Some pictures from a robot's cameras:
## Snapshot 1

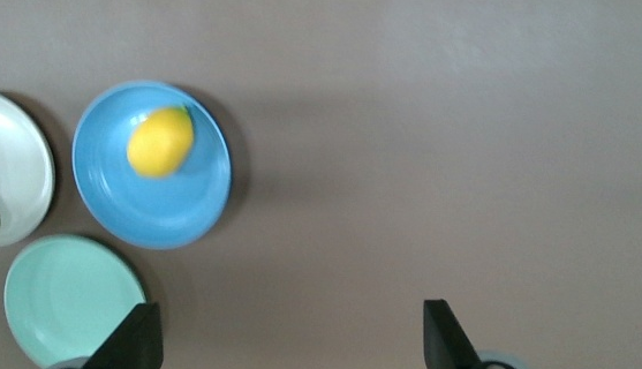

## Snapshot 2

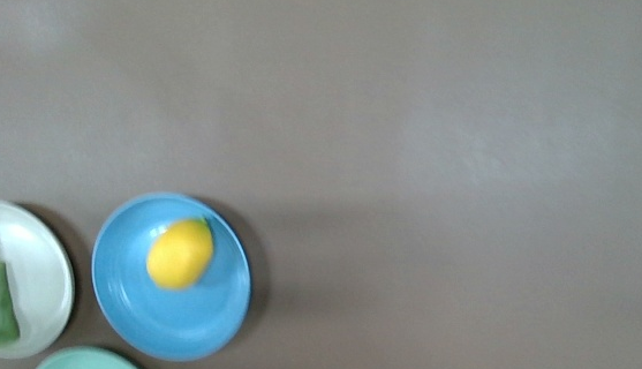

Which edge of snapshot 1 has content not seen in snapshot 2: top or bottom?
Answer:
bottom
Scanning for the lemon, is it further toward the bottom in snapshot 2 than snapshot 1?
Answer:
yes
